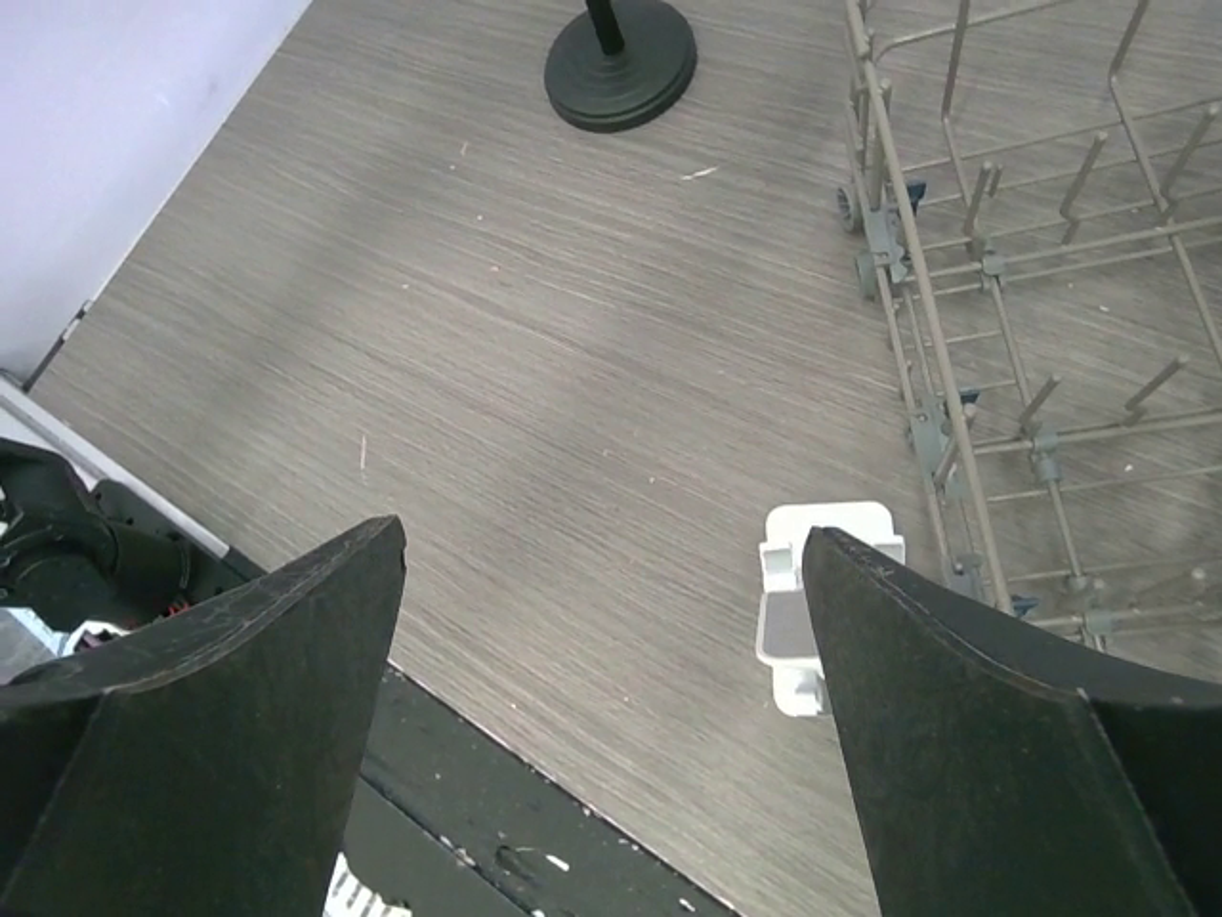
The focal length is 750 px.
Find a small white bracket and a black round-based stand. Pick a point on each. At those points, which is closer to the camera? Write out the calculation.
Small white bracket: pixel (787, 648), depth ≈ 28.5 cm
Black round-based stand: pixel (621, 65), depth ≈ 52.4 cm
Compare the depths: 28.5 < 52.4
Answer: small white bracket
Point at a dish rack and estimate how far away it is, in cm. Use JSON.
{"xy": [1033, 199], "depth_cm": 43.4}
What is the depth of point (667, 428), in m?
0.450
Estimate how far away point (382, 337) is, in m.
0.527
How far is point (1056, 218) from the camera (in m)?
0.427
